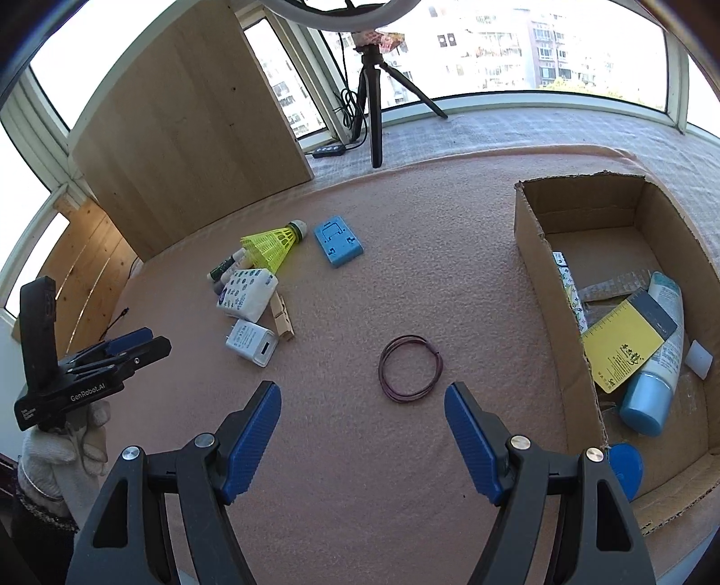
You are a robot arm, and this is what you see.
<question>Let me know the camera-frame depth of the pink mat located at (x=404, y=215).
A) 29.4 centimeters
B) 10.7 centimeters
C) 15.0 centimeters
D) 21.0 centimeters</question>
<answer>A) 29.4 centimeters</answer>
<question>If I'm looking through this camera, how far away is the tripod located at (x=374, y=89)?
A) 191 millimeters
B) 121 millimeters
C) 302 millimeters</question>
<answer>C) 302 millimeters</answer>
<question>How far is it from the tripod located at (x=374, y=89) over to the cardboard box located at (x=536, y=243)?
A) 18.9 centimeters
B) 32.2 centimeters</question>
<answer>B) 32.2 centimeters</answer>
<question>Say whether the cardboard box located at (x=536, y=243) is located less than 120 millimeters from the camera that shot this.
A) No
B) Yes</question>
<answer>A) No</answer>
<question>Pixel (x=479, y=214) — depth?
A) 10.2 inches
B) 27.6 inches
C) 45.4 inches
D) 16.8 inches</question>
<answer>A) 10.2 inches</answer>
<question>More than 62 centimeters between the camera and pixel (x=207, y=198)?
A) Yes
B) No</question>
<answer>B) No</answer>
